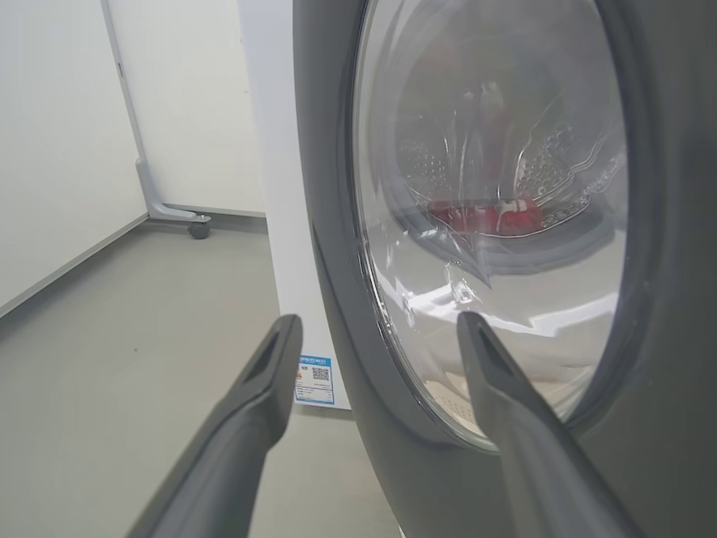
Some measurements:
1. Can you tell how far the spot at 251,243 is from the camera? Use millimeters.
1188
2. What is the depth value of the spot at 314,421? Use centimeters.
62.5
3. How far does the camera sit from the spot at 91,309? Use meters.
0.896
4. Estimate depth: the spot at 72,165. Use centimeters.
94.8
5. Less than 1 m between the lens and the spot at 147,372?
yes
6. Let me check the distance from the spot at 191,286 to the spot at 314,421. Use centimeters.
53.5
